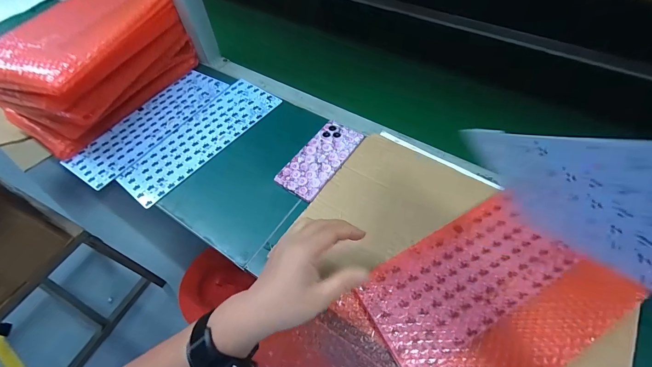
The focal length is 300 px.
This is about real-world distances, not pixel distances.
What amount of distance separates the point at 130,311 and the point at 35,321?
1.673ft

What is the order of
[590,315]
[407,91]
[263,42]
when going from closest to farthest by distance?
1. [590,315]
2. [263,42]
3. [407,91]

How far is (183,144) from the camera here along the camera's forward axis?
0.55 m

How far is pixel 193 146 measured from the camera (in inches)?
21.30

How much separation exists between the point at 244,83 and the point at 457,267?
0.53 meters

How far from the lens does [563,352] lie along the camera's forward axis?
1.050 ft

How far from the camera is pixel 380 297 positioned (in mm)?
361

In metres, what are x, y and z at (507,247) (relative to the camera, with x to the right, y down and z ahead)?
(0.238, 0.084, 0.393)

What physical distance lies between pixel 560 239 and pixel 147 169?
0.63 m

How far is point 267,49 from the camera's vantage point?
0.81 metres

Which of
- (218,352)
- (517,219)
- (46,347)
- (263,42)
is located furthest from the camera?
(46,347)

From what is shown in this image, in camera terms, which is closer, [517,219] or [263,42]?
[517,219]

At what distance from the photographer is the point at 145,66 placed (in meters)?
0.57

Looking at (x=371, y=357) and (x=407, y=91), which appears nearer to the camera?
(x=371, y=357)

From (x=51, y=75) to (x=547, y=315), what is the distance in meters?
0.71

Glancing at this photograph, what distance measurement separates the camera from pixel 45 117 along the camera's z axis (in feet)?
1.70

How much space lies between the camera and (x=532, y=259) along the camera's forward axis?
382 mm

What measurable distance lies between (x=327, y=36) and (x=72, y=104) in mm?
632

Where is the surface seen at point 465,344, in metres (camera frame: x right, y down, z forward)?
(0.153, 0.177, 0.330)

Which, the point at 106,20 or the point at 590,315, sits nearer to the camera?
the point at 590,315

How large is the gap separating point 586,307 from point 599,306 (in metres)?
0.01

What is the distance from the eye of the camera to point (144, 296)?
1059mm

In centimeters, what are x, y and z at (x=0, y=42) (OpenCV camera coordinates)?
(-53.1, -23.1, 48.9)
